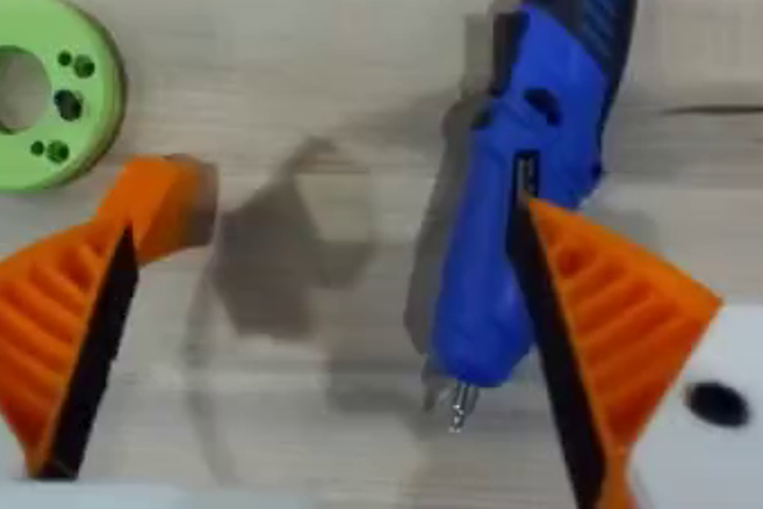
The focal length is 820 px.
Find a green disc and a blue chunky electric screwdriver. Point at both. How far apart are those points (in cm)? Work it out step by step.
Green disc: pixel (3, 21), depth ≈ 35.3 cm
Blue chunky electric screwdriver: pixel (561, 39), depth ≈ 32.5 cm
Offset across the image ≈ 23.1 cm
Depth offset = 35.3 - 32.5 = 2.8 cm
Straight-line distance = √(offset across the image² + depth offset²) = √(23.1² + 2.8²) = 23.3 cm
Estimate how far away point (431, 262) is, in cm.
36.6
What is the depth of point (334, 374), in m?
0.369
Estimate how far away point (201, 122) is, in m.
0.370
